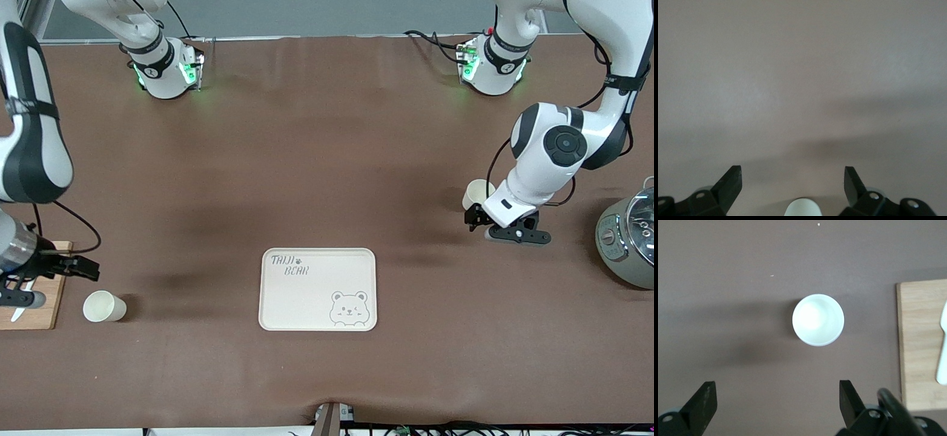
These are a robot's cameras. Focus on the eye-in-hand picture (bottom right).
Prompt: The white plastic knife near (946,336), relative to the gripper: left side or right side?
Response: right

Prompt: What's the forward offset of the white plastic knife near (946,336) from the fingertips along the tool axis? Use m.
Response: approximately 0.202 meters

